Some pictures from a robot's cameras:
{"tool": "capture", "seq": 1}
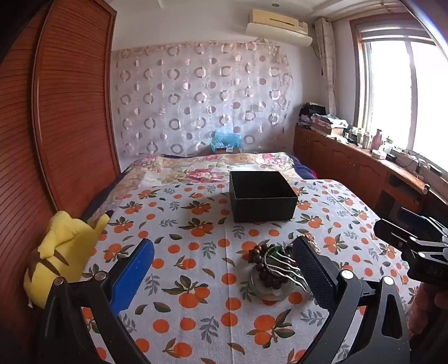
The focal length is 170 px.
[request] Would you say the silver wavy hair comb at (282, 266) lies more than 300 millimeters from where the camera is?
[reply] no
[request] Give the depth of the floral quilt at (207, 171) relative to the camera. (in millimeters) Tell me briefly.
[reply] The camera is 1284 millimeters from the floral quilt at (207, 171).
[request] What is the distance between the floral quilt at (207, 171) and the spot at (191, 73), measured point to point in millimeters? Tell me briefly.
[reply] That's roughly 1322 millimeters.
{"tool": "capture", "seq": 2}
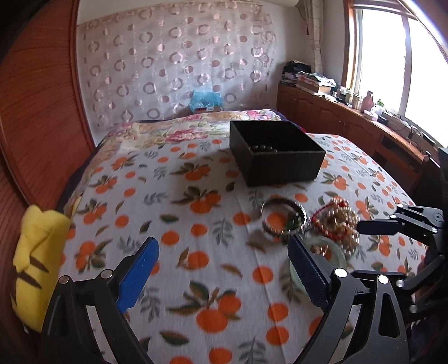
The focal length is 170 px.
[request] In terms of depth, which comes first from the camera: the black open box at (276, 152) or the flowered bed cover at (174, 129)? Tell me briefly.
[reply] Looks like the black open box.
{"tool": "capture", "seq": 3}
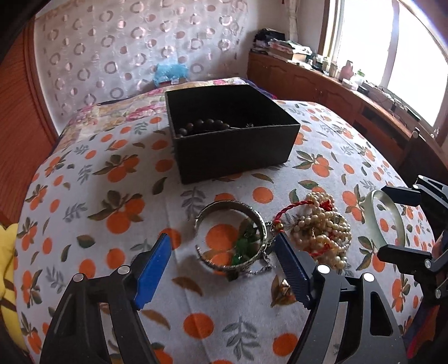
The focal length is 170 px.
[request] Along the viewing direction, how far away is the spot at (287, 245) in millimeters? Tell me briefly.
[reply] It's roughly 97 millimeters from the lens.
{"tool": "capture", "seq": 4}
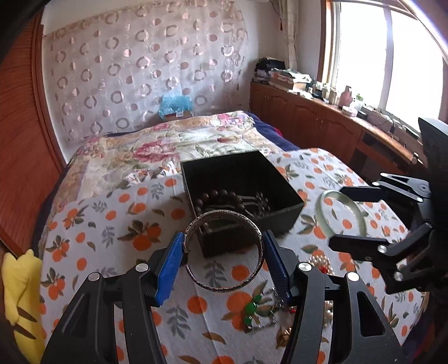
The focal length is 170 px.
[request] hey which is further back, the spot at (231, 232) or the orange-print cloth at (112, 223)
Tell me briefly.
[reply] I think the orange-print cloth at (112, 223).
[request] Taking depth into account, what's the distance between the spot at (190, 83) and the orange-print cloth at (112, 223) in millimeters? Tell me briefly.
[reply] It's about 1916 millimeters.
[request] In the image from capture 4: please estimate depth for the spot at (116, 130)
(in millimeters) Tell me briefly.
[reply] It's roughly 1589 millimeters from the lens.
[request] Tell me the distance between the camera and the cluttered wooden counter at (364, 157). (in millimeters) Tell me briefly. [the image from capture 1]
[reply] About 1091 millimeters from the camera.
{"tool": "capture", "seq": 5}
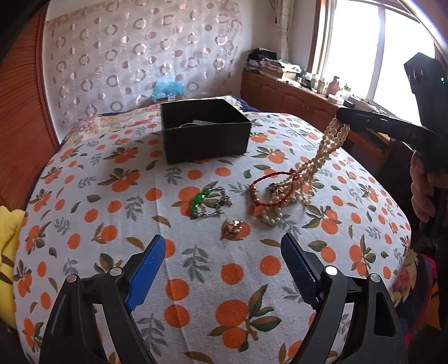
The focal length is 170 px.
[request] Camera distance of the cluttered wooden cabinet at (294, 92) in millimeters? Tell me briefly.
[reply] 1339 millimeters from the camera.
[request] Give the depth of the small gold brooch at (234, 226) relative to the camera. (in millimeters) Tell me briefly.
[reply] The small gold brooch at (234, 226) sits about 173 millimeters away.
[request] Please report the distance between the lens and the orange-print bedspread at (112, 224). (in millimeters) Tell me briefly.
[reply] 161 millimeters or so.
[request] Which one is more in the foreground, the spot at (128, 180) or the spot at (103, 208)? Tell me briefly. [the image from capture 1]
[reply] The closer one is the spot at (103, 208).
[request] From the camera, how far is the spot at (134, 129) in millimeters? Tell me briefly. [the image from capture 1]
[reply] I'd say 1882 millimeters.
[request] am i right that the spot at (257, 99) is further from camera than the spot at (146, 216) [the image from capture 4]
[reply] yes
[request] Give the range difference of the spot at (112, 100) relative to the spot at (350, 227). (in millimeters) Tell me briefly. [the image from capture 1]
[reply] By about 1315 millimeters.
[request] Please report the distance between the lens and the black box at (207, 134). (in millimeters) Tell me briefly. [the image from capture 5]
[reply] The camera is 225 millimeters from the black box at (207, 134).
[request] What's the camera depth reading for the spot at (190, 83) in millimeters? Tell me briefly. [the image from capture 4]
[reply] That's 1648 millimeters.
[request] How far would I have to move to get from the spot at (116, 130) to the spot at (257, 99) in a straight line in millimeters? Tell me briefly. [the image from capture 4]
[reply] Around 1720 millimeters, point to point.
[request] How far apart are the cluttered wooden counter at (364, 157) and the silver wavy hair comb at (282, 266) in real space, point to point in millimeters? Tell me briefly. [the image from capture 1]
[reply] Best guess: 1471 millimeters.
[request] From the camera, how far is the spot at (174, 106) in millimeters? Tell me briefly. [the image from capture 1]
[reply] Around 1845 millimeters.
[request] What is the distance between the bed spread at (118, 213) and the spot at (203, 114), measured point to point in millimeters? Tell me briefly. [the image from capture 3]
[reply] I get 176 millimeters.
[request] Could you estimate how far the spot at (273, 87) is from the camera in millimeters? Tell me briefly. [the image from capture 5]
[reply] That's 1551 millimeters.
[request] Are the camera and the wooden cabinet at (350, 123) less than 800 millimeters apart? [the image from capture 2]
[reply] no
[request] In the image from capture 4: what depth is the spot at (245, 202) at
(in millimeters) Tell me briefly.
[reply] Somewhere near 251 millimeters.
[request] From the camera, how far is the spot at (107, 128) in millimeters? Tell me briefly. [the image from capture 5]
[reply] 933 millimeters from the camera.
